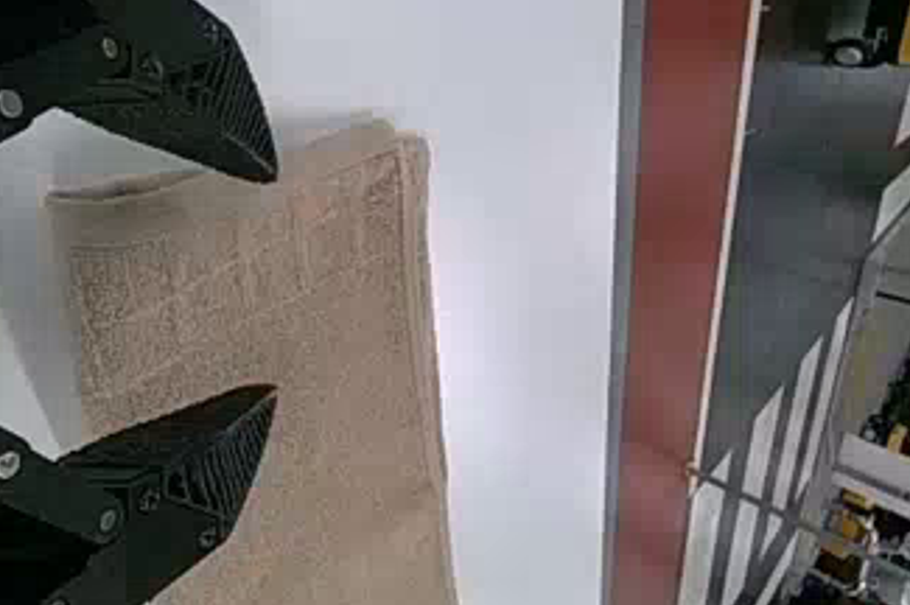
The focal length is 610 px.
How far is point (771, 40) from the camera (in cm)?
277.1
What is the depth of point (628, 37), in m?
1.915
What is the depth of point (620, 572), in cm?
306.0
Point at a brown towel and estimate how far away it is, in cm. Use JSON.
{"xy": [245, 284], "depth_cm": 26.4}
